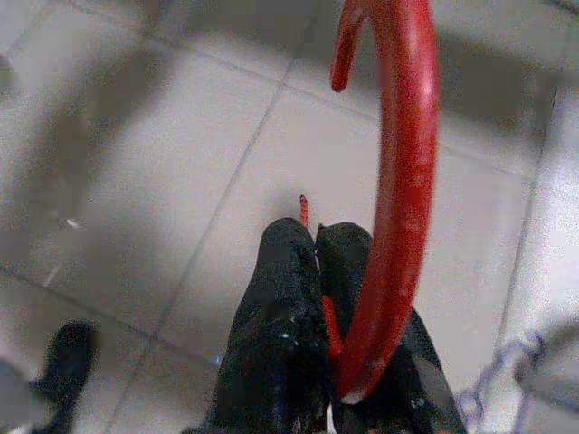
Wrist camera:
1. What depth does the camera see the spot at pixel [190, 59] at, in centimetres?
83.4 cm.
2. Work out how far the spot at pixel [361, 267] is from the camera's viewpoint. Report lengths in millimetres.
The depth is 69 mm.
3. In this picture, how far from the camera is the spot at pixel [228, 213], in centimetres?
The spot at pixel [228, 213] sits about 70.7 cm away.
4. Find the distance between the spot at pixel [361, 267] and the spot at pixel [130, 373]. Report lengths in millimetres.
approx 669 mm
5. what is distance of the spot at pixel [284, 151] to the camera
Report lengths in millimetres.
744 mm from the camera.
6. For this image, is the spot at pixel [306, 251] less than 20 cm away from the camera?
Yes
